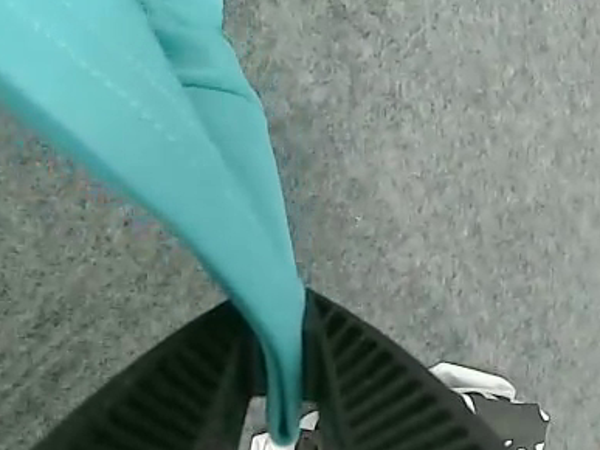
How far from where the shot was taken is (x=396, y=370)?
4.32 inches

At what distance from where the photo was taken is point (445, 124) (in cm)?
36.9

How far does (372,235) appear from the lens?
354mm

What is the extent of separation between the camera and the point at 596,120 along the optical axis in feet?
1.463

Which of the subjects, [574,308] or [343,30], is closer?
[343,30]

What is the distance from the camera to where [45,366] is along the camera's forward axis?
27.3 cm

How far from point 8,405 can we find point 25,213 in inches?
2.85

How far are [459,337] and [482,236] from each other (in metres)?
0.061

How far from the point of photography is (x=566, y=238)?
0.451 metres

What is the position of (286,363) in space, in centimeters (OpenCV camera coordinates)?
(-0.2, 2.4, 12.1)

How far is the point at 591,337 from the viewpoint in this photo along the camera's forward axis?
1.600 ft

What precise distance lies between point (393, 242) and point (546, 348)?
0.166m

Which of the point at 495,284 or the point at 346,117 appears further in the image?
the point at 495,284

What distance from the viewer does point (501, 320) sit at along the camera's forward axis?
427 millimetres

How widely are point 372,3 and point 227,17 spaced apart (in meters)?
0.079

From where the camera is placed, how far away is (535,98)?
16.06 inches

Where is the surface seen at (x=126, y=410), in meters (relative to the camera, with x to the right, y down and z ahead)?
(-0.024, 0.025, 0.099)

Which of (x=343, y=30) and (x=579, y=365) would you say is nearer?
(x=343, y=30)

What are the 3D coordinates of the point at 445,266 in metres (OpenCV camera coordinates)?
(0.082, 0.023, 0.390)

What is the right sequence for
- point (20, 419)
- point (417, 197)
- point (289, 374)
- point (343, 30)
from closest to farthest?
point (289, 374) < point (20, 419) < point (343, 30) < point (417, 197)

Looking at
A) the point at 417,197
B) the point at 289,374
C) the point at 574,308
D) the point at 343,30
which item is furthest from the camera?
the point at 574,308

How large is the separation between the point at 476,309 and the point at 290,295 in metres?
0.309

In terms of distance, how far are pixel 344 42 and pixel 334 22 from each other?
1.1 cm
